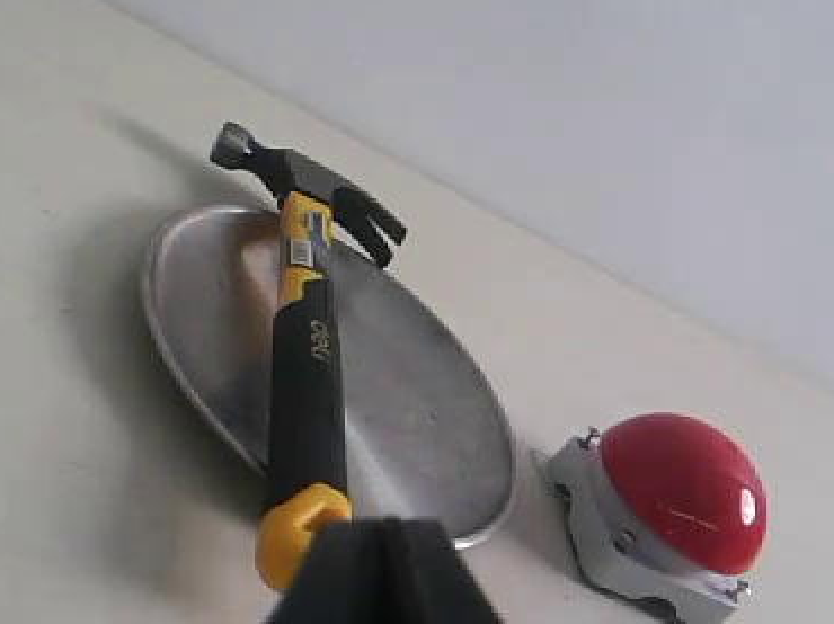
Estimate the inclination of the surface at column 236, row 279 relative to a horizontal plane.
approximately 8 degrees
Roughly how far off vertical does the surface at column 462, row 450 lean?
approximately 73 degrees
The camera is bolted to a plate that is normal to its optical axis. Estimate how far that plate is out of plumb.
approximately 27 degrees
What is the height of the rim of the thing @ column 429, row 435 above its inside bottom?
approximately 14 mm
